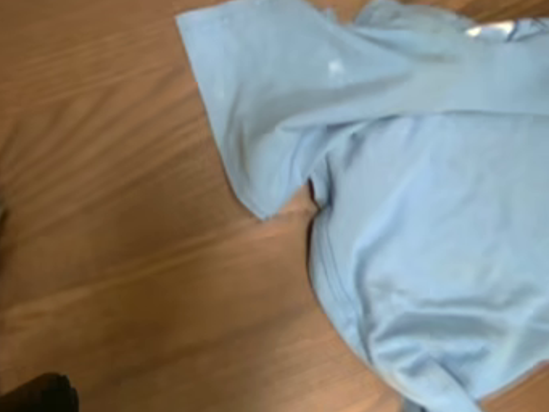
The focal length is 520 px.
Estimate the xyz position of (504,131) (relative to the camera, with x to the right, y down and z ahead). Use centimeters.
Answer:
(18.3, -6.0, 40.0)

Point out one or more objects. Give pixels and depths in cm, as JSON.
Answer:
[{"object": "shirt", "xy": [504, 234], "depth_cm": 40.4}]

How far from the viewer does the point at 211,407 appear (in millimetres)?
393

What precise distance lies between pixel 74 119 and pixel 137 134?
0.043m

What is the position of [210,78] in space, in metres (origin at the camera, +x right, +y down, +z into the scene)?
(-0.045, -0.092, 0.388)

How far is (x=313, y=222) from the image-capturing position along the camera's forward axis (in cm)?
39.6

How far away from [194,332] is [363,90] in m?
0.219

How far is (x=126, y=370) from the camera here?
0.388 meters

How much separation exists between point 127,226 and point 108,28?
0.140m

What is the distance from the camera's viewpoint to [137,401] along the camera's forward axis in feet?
1.276

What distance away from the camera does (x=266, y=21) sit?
389 mm

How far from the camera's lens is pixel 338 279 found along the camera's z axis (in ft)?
1.297

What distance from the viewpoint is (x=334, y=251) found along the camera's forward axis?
0.393 m

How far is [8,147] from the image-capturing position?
0.380 meters

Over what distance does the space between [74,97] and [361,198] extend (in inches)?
8.55
